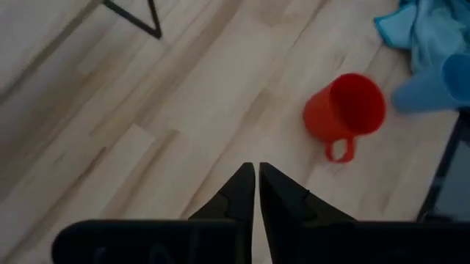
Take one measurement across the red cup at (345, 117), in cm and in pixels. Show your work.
Physical size ~ 10.4 cm
Edges: (318, 138), (380, 92)
Size in the image = sqrt((380 - 318)**2 + (138 - 92)**2) = 77 px
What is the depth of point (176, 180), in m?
0.347
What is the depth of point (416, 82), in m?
0.371
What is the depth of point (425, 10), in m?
0.427
